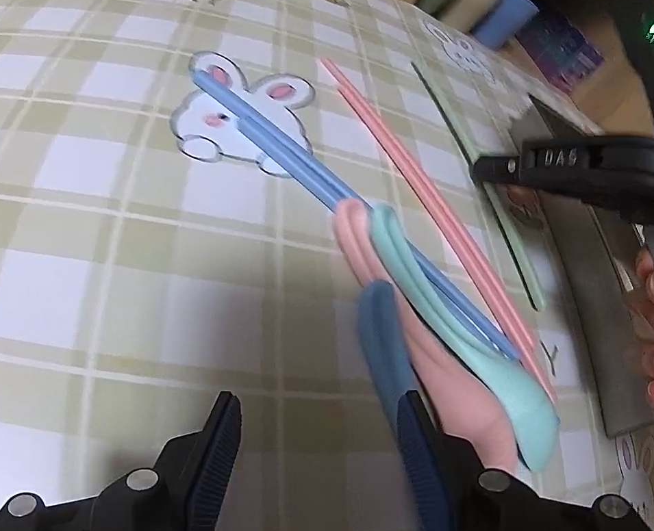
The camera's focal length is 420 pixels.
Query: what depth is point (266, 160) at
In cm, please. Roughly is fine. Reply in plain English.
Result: From the lens, point (266, 160) is about 20 cm away.
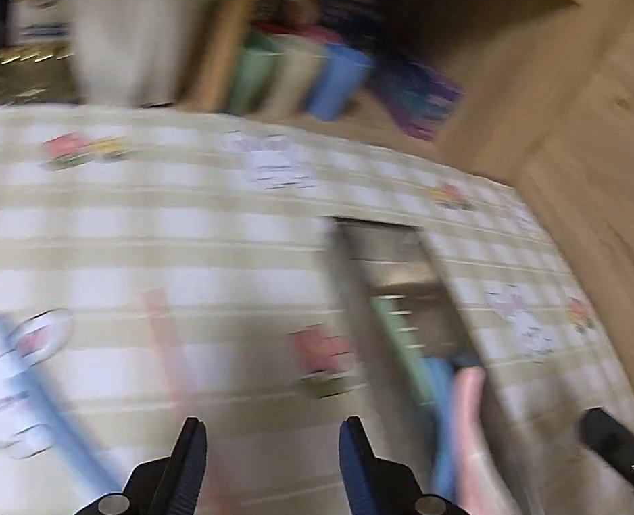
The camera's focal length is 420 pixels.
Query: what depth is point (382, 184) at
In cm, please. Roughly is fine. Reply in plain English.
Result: From the lens, point (382, 184) is about 48 cm away.
